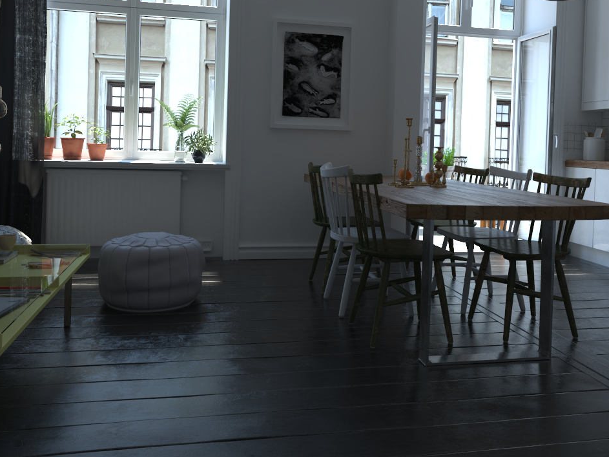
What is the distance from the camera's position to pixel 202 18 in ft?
15.7

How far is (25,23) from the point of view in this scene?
3999 mm

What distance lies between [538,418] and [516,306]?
150 cm

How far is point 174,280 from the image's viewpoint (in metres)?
3.22

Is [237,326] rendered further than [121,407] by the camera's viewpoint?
Yes

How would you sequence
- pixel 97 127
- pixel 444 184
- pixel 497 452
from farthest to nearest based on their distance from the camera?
pixel 97 127 → pixel 444 184 → pixel 497 452

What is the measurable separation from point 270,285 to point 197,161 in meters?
1.36

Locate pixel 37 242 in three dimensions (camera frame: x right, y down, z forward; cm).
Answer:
(-196, 9, 424)

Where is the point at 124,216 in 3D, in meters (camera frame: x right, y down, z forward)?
(-1.41, -0.09, 4.49)

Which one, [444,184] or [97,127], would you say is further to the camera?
[97,127]

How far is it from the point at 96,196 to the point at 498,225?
2.97m

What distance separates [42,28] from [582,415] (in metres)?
4.08

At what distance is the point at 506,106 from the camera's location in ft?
46.0

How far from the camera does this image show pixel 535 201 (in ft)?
8.75

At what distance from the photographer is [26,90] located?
13.4 ft

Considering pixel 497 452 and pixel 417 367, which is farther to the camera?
pixel 417 367

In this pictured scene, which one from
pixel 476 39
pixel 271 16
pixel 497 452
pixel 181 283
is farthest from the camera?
pixel 476 39

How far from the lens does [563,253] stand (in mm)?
2890

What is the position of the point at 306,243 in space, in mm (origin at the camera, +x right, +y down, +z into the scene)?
(17, 119, 4783)

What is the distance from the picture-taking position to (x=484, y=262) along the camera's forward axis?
3146mm

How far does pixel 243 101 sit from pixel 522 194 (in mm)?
2370

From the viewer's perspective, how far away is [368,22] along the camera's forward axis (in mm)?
4601

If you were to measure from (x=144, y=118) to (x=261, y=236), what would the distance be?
4.76ft
